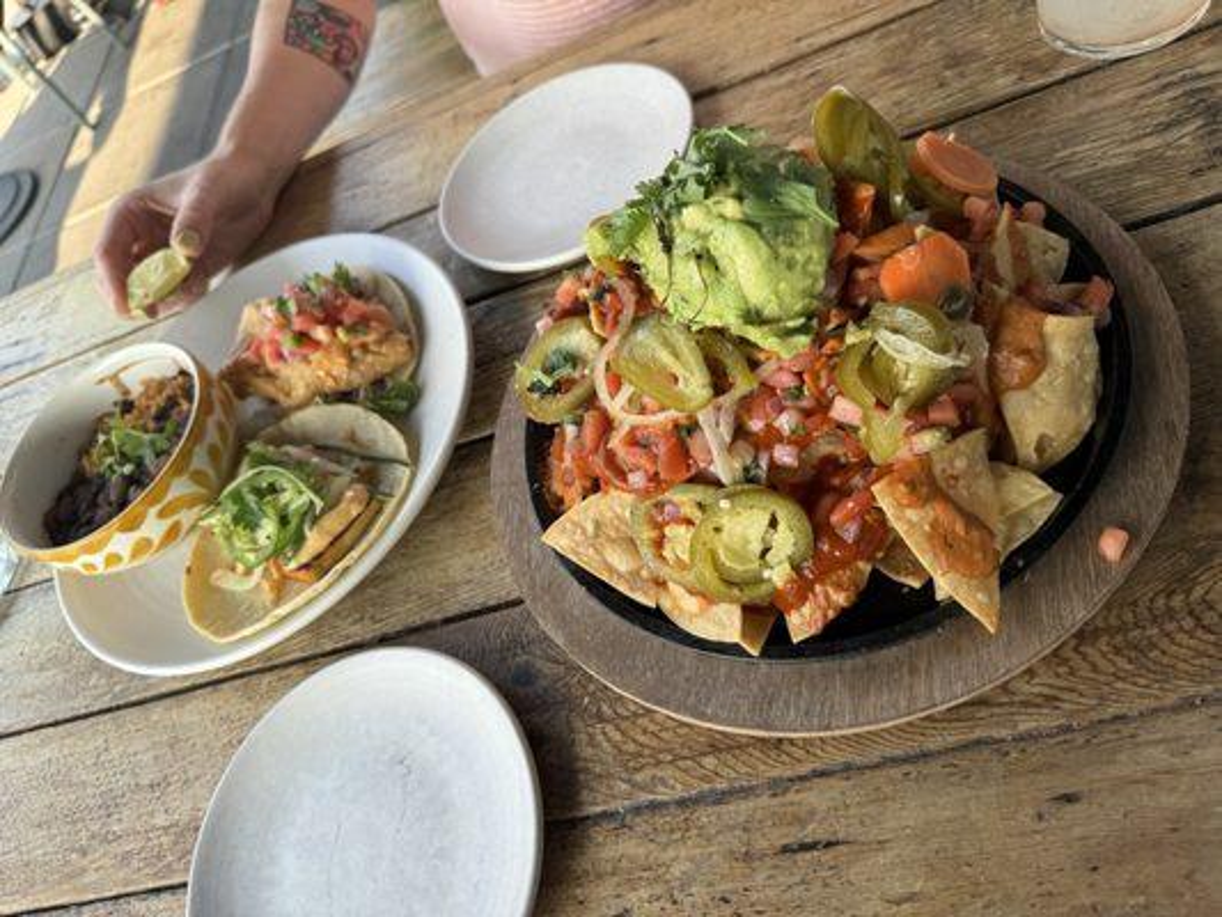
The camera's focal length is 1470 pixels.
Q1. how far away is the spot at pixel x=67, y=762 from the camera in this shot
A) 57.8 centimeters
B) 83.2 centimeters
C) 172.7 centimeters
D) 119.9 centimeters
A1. B

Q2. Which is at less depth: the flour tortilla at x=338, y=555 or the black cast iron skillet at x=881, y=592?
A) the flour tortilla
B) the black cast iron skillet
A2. B

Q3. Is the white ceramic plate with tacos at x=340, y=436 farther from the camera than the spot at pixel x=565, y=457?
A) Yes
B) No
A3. A

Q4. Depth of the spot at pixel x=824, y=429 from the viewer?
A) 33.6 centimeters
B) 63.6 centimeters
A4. B

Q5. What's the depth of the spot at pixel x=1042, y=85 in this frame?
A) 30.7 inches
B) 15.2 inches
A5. A

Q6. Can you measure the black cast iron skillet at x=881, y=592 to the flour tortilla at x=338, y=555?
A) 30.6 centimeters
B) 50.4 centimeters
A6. A

